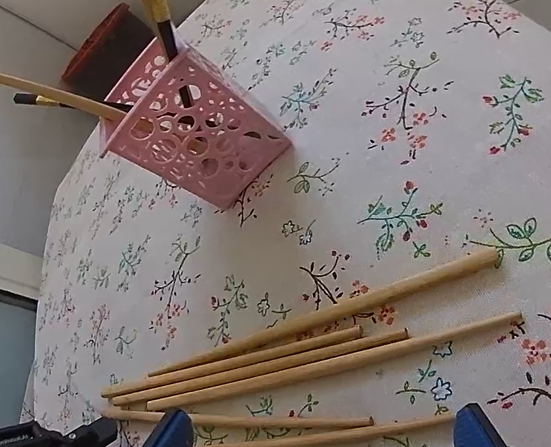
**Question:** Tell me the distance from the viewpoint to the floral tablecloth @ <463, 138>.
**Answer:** ~0.190m.

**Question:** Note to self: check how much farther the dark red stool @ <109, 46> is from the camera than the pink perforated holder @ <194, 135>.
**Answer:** ~0.650m.

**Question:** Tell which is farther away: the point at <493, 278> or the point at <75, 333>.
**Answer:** The point at <75, 333>.

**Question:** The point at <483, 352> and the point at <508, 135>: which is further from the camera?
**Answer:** The point at <508, 135>.

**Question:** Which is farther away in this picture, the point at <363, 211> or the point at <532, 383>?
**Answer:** The point at <363, 211>.

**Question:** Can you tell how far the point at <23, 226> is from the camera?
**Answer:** ~0.704m.

